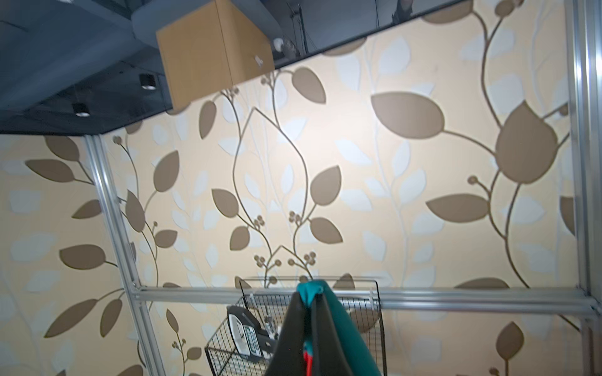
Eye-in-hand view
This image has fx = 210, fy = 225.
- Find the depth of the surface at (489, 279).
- ~42.7 cm
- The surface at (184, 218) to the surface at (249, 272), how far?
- ~26.0 cm
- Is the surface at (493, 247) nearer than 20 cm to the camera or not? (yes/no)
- no
